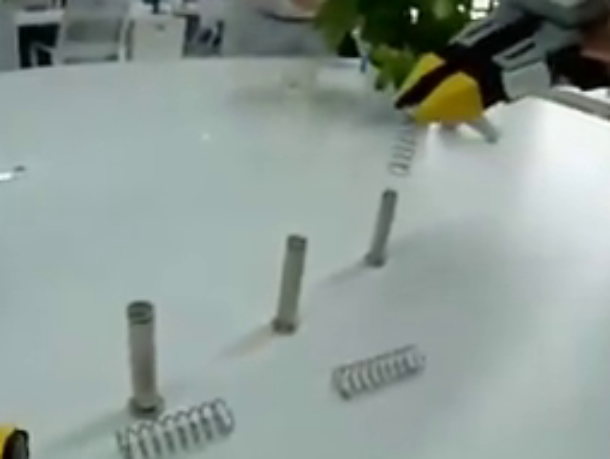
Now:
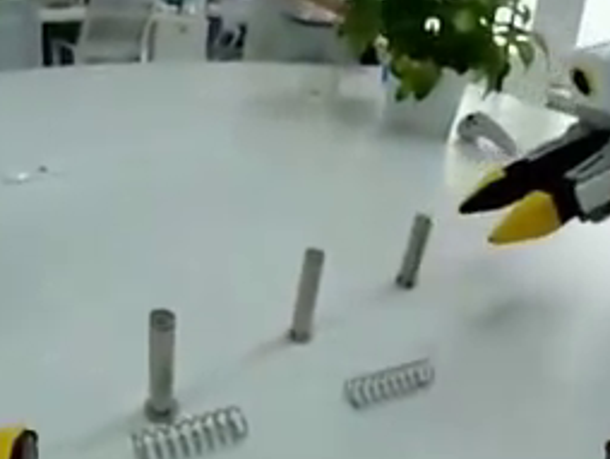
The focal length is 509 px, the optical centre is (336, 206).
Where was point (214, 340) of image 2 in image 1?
[198, 333]
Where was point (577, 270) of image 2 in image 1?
[563, 248]
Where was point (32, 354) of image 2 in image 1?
[14, 354]
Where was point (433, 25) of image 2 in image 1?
[411, 13]
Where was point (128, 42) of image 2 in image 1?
[106, 42]
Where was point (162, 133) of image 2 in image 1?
[141, 130]
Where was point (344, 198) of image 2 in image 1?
[326, 188]
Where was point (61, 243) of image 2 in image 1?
[41, 242]
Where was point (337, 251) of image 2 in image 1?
[317, 237]
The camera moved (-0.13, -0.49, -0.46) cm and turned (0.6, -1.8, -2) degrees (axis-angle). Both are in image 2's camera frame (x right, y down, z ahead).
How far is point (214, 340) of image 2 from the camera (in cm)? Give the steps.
Match in image 1: (198, 333)
Lens distortion: small
Corrected for the turn = (198, 333) rotated by (-0.6, 1.8, 2) degrees = (210, 333)
Disparity in y = 333 − 340 = -7 px, too small to triangulate
Estimated depth ≈ 28.1 cm
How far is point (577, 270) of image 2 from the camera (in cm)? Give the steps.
Match in image 1: (563, 248)
Lens distortion: too large to triangulate
Estimated depth ≈ 45.7 cm
